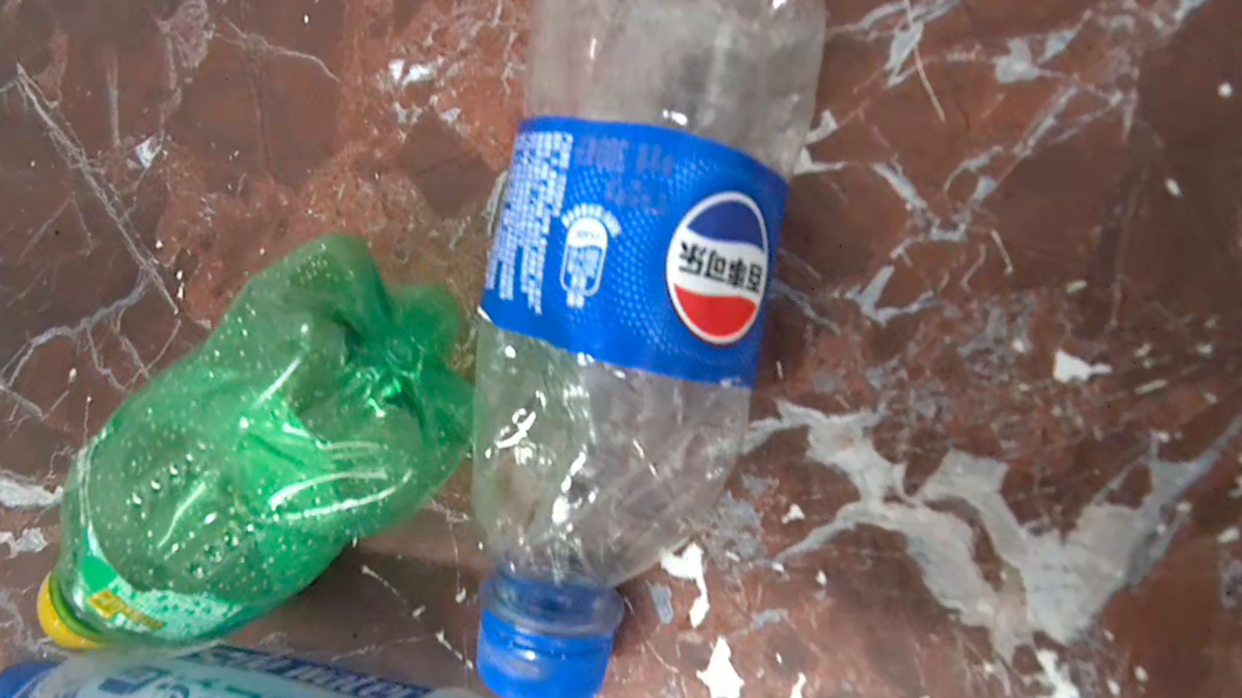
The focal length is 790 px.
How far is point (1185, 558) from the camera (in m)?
0.146
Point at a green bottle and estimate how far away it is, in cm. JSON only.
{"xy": [299, 433], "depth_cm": 15.7}
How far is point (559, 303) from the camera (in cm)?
15.3
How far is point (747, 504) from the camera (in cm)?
18.0
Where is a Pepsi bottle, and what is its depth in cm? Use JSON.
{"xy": [682, 17], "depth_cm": 14.3}
